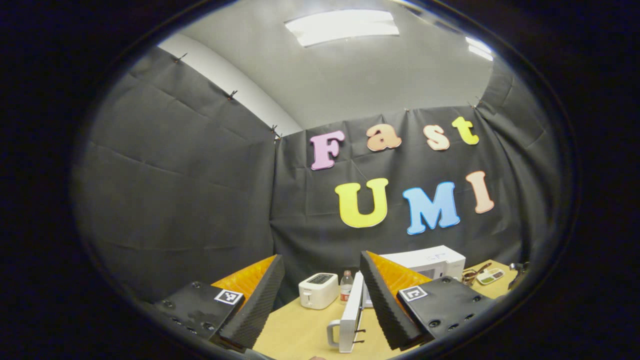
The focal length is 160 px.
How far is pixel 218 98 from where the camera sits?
0.848 meters

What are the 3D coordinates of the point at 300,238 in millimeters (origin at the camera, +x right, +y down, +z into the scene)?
(-130, 428, 1015)

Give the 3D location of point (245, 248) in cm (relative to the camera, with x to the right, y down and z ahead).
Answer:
(-45.4, 46.0, 82.5)

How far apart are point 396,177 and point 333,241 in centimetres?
61.8

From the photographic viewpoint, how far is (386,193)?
945mm

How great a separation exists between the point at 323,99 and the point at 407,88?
4.626 feet

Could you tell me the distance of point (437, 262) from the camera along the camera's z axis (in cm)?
41.1

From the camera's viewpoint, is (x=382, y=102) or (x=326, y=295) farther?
(x=382, y=102)

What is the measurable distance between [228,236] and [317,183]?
2.367 ft

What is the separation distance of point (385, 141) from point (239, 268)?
4.512ft

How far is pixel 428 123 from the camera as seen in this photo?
0.997m

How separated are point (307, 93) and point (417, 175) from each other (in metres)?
2.262

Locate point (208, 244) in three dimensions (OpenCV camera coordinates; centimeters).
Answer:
(-58.0, 36.6, 62.6)

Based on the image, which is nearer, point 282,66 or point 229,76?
point 229,76

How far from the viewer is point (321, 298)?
1.753ft

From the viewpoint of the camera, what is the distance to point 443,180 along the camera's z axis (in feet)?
2.707

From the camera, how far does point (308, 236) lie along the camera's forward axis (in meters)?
1.002

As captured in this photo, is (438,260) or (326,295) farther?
(326,295)

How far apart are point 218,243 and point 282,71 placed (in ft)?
8.227

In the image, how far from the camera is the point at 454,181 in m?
0.789

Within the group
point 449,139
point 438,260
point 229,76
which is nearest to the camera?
point 438,260

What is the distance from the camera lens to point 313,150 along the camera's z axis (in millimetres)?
1284

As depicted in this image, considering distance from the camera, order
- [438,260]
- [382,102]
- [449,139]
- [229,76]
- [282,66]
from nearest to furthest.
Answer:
[438,260] → [449,139] → [229,76] → [282,66] → [382,102]
